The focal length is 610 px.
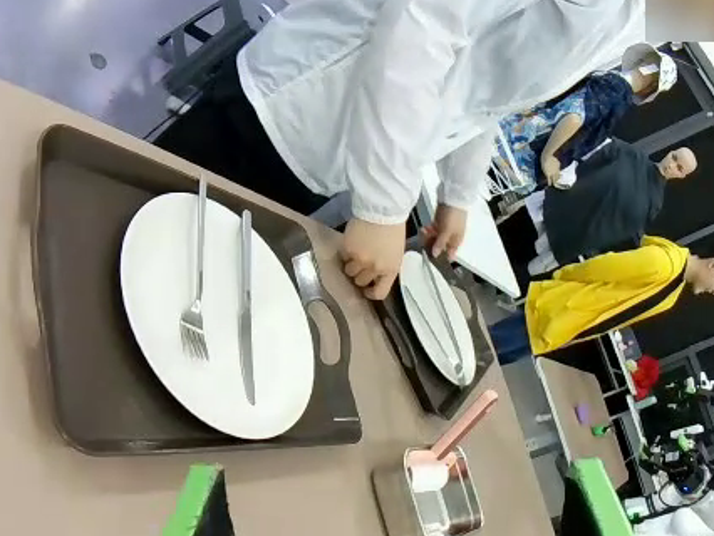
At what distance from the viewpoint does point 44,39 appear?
1694mm

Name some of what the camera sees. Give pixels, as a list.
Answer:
- pan (428, 498)

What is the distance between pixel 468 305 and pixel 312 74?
0.67 meters

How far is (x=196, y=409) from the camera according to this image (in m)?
0.48

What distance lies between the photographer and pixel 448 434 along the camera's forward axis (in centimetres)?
72.0

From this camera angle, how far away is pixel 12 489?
336 millimetres

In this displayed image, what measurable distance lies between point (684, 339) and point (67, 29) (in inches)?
148.16

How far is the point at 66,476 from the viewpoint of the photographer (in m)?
0.38

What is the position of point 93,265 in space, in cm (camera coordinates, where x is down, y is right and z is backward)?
(-0.5, -22.3, -48.2)

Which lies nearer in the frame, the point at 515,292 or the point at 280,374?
the point at 280,374

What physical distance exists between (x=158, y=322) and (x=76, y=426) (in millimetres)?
125

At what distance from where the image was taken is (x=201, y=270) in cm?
56.4

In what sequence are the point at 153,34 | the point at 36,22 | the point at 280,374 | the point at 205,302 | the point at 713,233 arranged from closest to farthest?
the point at 205,302 → the point at 280,374 → the point at 36,22 → the point at 153,34 → the point at 713,233

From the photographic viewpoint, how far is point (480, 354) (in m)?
1.20

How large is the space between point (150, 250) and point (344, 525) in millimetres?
347

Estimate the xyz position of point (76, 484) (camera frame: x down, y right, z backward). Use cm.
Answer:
(14.9, -20.0, -38.0)

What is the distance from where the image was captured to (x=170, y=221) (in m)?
0.56

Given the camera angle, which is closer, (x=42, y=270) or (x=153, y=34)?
(x=42, y=270)
